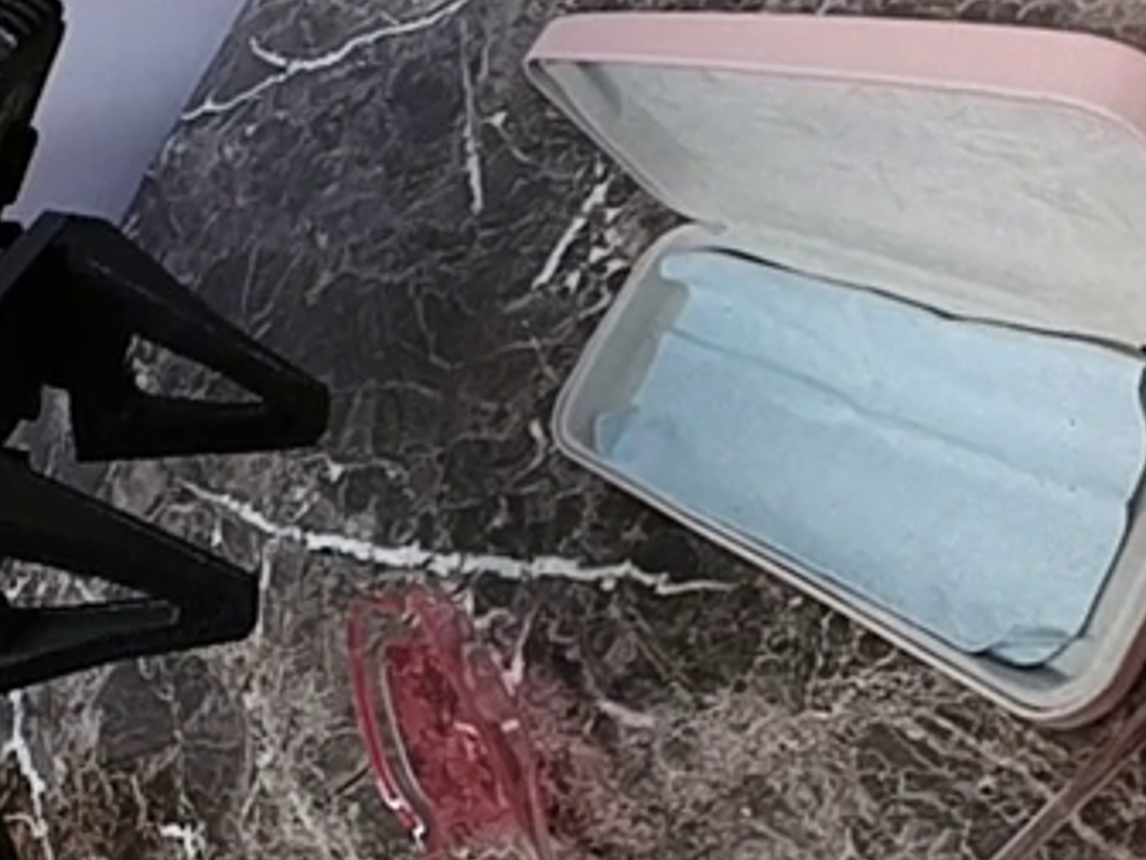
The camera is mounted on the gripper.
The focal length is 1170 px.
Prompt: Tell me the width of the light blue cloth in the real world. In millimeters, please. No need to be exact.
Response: approx. 58 mm

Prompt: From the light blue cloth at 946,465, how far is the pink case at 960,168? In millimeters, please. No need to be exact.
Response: approx. 60 mm

